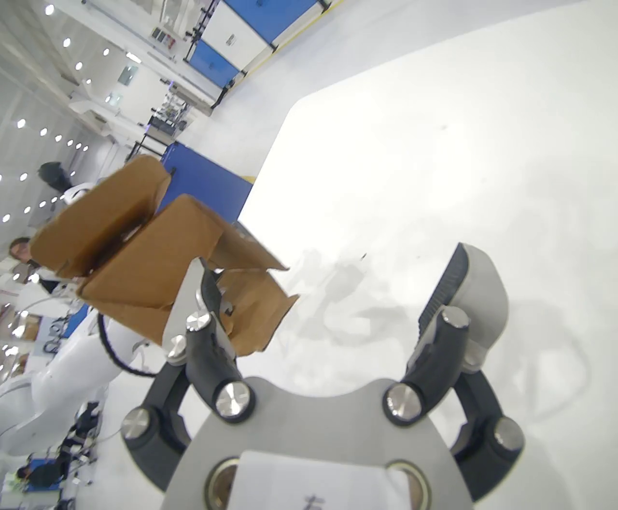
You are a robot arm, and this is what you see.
So how far away from us is the carton at (144, 256) in this picture (millimeters)? No need to be exact.
136 mm
Which is nearer to us in this shot, point (203, 50) or point (93, 157)?
point (203, 50)
For this image, determine the depth of point (392, 45). Use millimeters. No need to be exact.
1633 mm
